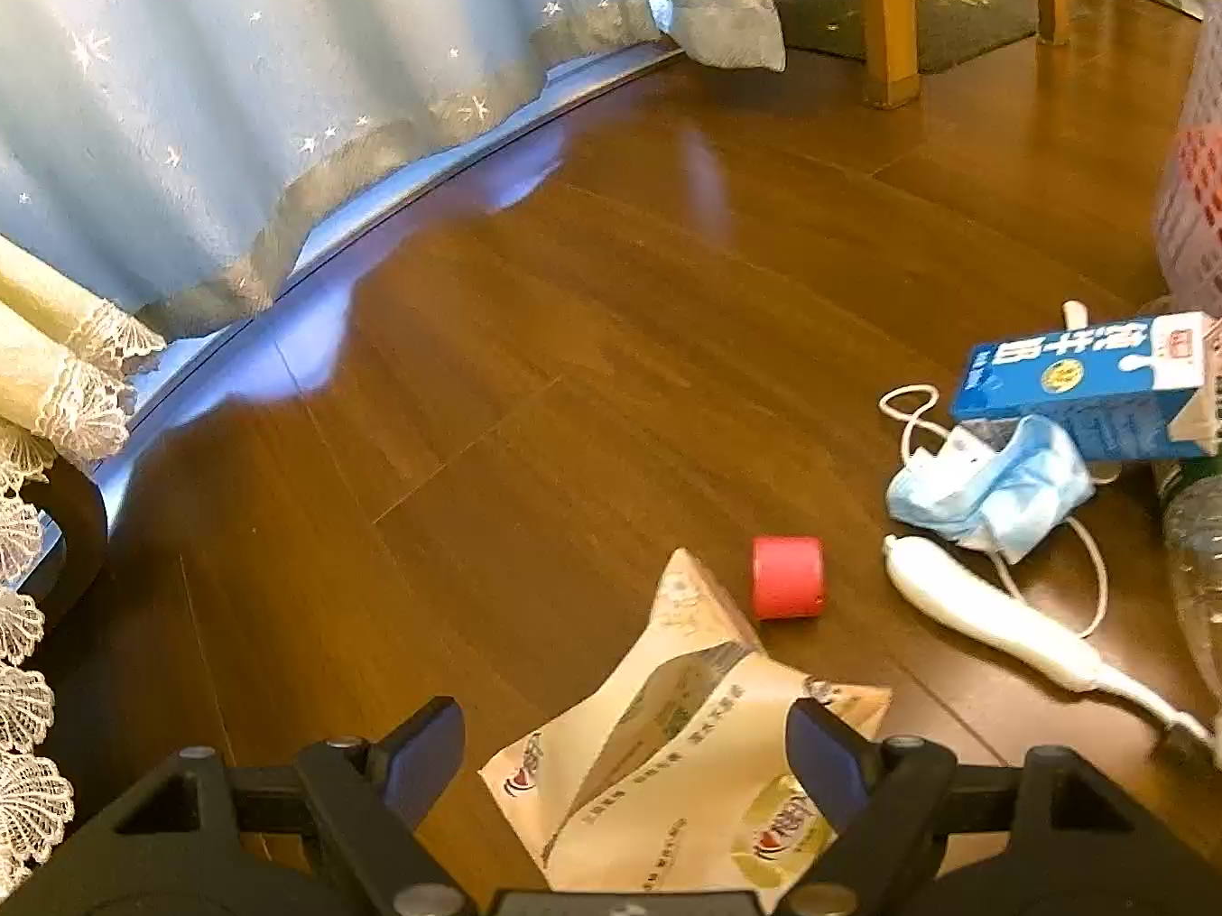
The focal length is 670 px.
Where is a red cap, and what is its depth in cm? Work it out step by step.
Pixel: (788, 575)
Opposite edges: (788, 536), (788, 620)
Apparent size = 620 - 536 = 84 px
Physical size: about 3.4 cm
Distance from the camera = focal length * physical size / apparent size = 670 * 3.4 / 84 = 27.1 cm
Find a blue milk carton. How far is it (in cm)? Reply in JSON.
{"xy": [1087, 384], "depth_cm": 21.0}
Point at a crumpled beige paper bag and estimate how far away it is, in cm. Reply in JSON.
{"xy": [671, 741], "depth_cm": 18.4}
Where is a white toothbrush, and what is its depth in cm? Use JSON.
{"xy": [1005, 624], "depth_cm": 23.8}
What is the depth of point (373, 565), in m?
0.356
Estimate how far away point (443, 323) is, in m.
0.456
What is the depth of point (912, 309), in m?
0.350
